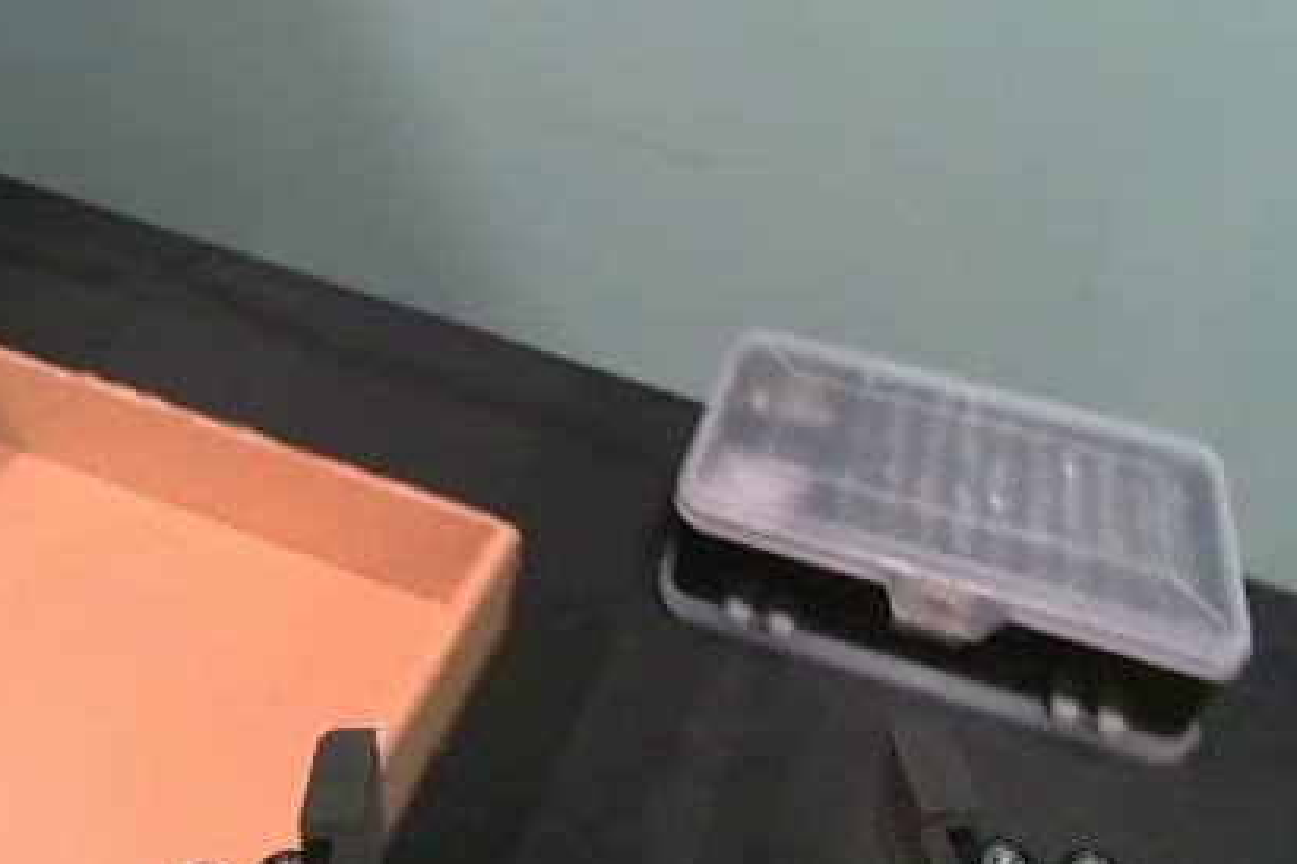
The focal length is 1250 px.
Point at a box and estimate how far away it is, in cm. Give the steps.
Position in the image: (1017, 555)
Opposite edges: (688, 458), (1247, 622)
Size in pixels = √((1247 − 688)² + (622 − 458)²) = 583 px
Actual size ≈ 15.3 cm
Distance = focal length × actual size / size in pixels = 1250 × 15.3 / 583 = 32.8 cm
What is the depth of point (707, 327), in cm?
75.2
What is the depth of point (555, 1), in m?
0.675
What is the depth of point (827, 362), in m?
0.403
